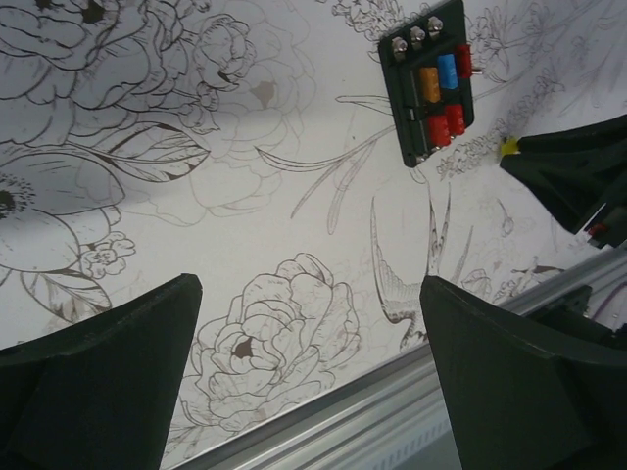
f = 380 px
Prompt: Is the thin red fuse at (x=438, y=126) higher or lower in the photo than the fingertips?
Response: higher

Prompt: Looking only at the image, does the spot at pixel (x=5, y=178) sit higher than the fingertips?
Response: yes

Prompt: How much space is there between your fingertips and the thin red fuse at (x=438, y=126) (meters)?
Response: 0.142 m

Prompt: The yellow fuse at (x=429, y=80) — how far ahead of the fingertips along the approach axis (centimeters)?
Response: 12.2 cm

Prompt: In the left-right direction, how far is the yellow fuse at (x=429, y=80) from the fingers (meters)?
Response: 0.071 m to the right

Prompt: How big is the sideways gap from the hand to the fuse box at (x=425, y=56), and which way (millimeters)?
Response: 70 mm to the right

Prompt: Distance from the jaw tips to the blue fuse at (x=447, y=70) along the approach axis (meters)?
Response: 0.130 m

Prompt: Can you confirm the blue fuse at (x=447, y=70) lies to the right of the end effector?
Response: yes

